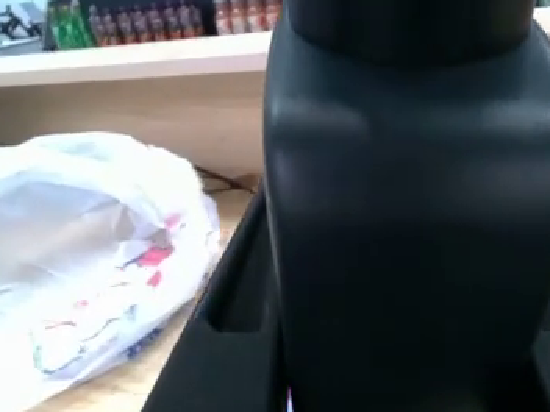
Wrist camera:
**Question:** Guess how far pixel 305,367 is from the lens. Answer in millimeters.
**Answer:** 75mm

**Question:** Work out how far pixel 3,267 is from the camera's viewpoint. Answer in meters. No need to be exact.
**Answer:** 0.57m

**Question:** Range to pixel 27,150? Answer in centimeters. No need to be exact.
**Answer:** 54cm

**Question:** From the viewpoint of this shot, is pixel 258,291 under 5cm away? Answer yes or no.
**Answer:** no

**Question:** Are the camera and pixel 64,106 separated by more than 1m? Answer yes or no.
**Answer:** no

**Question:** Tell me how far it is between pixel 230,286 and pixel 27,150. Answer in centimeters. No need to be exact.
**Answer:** 51cm

